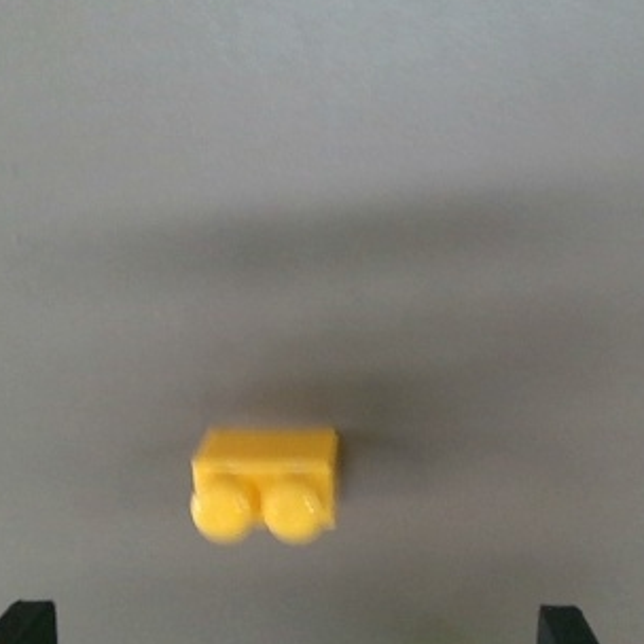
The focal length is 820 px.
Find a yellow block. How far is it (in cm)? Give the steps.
Position in the image: (267, 484)
Edges: (191, 485), (337, 485)
Apparent span = 337 - 191 = 146 px
Real span ≈ 6.5 cm
Depth = focal length × real span / apparent span = 820 × 6.5 / 146 = 36.5 cm
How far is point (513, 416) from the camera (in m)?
0.393
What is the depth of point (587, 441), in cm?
39.5
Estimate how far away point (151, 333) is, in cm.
38.8
